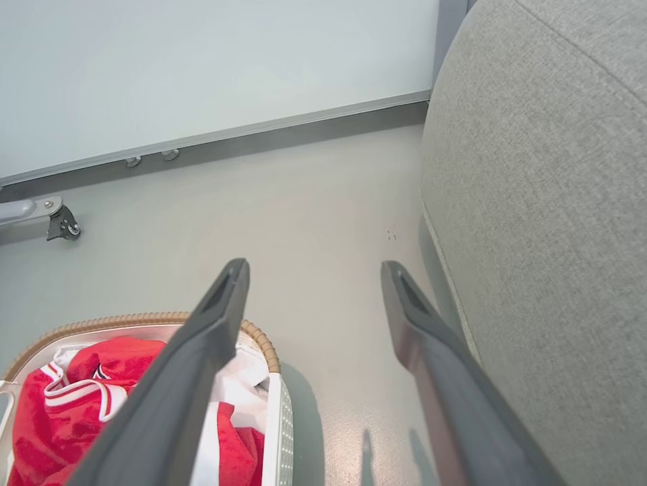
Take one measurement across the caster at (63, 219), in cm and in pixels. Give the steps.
Actual size: about 6.8 cm
Opposite edges: (63, 205), (64, 238)
Size in pixels = sqrt((64 - 63)^2 + (238 - 205)^2) = 33 px
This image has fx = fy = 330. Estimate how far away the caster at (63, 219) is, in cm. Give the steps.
Depth = focal length * actual size / size in pixels = 330 * 6.8 / 33 = 68.0 cm
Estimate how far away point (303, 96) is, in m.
0.608
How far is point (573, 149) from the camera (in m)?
0.163
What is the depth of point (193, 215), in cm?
66.0
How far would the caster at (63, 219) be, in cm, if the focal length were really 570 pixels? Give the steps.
Depth = focal length * actual size / size in pixels = 570 * 6.8 / 33 = 117.5 cm
